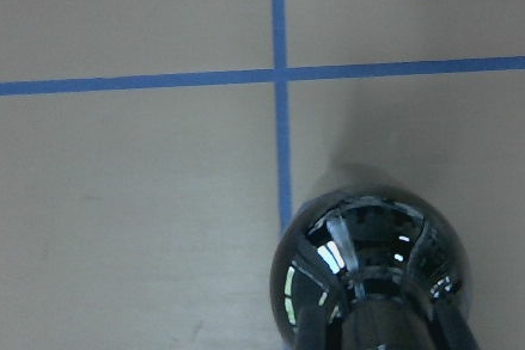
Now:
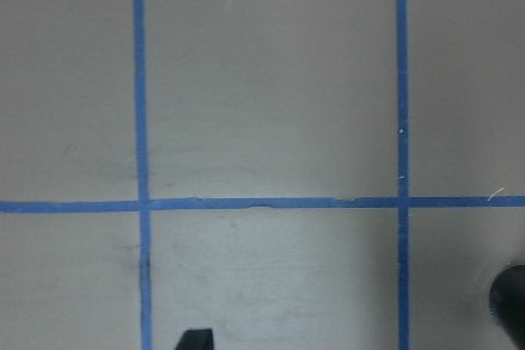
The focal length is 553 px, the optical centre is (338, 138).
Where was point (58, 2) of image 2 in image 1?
[183, 149]
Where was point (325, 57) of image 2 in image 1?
[512, 201]
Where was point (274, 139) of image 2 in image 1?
hidden
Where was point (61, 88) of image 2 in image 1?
[191, 254]
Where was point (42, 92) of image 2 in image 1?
[167, 259]
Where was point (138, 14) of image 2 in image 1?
[281, 159]
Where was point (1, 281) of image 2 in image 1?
out of view
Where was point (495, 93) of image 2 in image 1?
out of view
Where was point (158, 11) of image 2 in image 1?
[306, 154]
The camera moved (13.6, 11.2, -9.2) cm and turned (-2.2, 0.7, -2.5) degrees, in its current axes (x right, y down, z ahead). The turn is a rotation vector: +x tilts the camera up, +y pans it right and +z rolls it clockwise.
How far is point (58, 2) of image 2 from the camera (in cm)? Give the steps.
Same point in image 1: (183, 149)
Lens distortion: small
With the camera's turn undone = (183, 149) rotated by (2.2, -0.7, 2.5) degrees = (176, 121)
Disparity in y = 121 − 2 = 119 px
Pixels from centre = 121 − 138 = -17 px
Depth = (focal length × move down − pixels from centre × move ahead) / disparity = (553 × 11.2 − (-17) × (-9.2)) / 119 = (6193.6 − 156.4) / 119 = 6037.2 / 119 = 50.7 cm
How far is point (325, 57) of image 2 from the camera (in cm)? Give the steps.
Same point in image 1: (512, 201)
Lens distortion: small
With the camera's turn undone = (512, 201) rotated by (2.2, -0.7, 2.5) degrees = (502, 187)
Disparity in x = 502 − 325 = 177 px
Pixels from centre = 502 − 338 = 164 px
Depth = (focal length × move right − pixels from centre × move ahead) / disparity = (553 × 13.6 − 164 × (-9.2)) / 177 = (7520.8 − (-1508.8)) / 177 = 9029.6 / 177 = 51.0 cm
